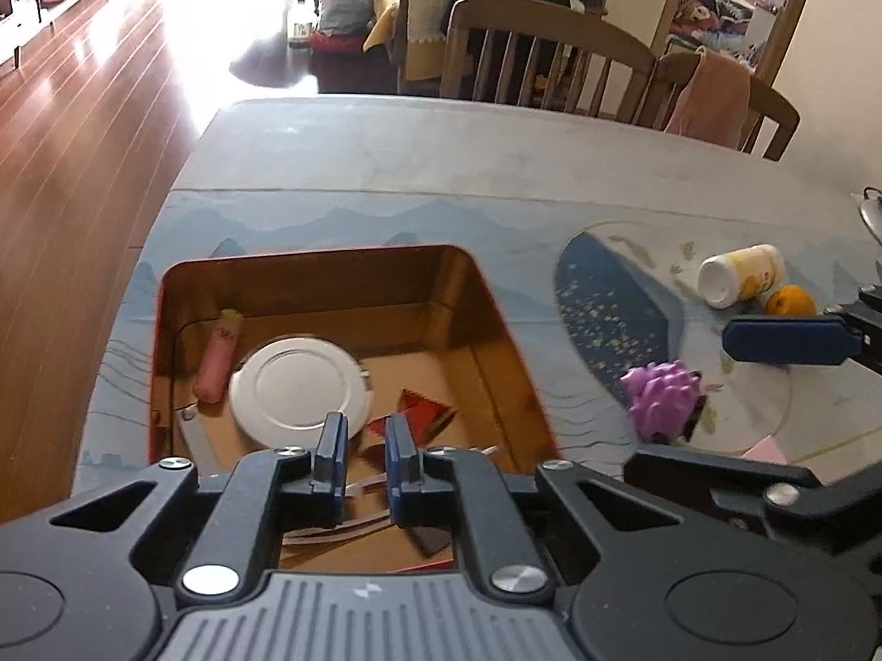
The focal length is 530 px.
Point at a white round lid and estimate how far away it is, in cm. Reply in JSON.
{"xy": [284, 391], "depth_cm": 26.7}
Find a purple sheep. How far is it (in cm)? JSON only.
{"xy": [666, 397], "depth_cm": 27.3}
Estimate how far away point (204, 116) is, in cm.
196.4
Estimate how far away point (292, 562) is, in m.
0.235
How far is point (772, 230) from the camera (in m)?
0.492
